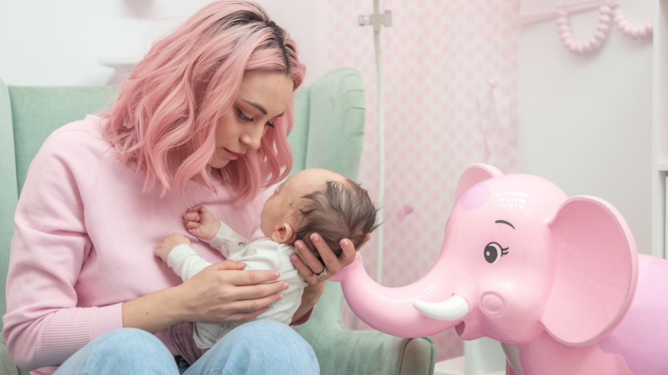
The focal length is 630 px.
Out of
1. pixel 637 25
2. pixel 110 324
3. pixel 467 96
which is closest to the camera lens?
pixel 110 324

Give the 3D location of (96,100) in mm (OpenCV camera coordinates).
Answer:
(-515, -188, 1350)

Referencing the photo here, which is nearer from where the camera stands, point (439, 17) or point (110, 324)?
point (110, 324)

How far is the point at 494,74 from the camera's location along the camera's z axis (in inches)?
71.6

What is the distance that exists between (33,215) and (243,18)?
17.4 inches

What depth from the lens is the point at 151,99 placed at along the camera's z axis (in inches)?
38.3

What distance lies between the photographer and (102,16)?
1.64m

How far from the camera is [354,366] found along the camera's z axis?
3.71 ft

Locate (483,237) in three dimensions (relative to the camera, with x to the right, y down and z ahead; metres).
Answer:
(0.23, 0.08, 0.96)

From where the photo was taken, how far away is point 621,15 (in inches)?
61.8

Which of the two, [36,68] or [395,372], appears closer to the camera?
[395,372]

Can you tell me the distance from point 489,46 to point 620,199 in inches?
21.9

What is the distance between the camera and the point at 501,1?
5.92ft

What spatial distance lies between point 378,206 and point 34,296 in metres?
1.08

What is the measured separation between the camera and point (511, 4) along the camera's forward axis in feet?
5.89

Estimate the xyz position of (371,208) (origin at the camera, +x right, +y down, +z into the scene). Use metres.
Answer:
(0.06, 0.03, 0.96)

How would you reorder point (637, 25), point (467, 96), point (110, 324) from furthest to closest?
point (467, 96), point (637, 25), point (110, 324)

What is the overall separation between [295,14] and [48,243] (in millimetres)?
1297

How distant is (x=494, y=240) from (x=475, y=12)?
108cm

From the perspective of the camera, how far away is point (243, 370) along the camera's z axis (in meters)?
0.85

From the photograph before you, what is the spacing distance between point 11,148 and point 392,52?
119cm

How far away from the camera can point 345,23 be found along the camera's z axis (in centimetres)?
204
